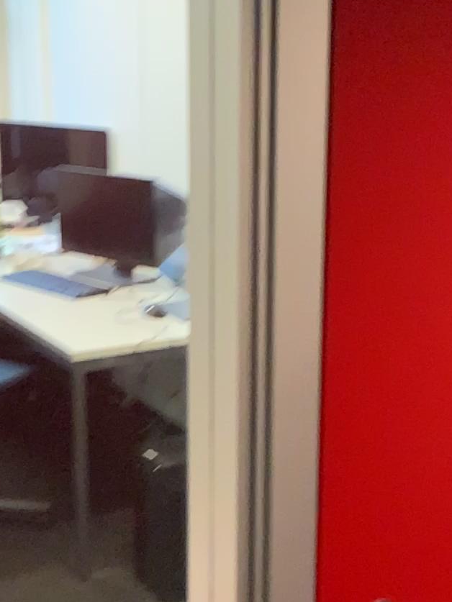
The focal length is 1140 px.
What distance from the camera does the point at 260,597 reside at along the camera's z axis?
3.26ft

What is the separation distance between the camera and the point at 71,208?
4392mm

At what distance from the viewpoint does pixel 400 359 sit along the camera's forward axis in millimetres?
1006

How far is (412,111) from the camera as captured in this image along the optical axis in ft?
3.13

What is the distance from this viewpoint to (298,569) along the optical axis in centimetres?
100

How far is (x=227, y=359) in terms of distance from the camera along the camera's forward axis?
0.93m

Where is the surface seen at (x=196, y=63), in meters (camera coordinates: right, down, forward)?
(-0.02, -0.19, 0.93)

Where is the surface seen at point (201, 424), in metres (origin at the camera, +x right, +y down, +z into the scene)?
(-0.02, 0.10, 0.96)

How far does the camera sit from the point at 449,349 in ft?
3.40

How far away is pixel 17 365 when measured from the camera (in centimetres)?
360

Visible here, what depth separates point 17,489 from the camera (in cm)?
405

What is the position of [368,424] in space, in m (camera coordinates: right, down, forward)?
(0.13, 0.11, 1.01)
